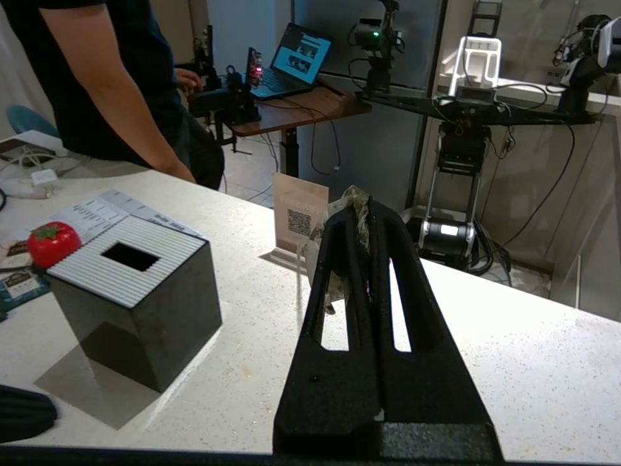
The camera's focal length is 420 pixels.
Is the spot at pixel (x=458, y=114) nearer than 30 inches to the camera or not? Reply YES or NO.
NO
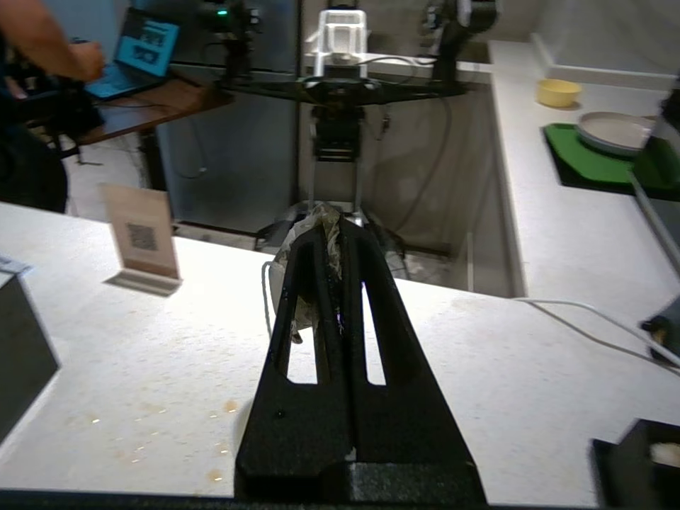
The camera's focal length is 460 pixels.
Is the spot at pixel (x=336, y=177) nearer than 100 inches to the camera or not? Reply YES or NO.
YES
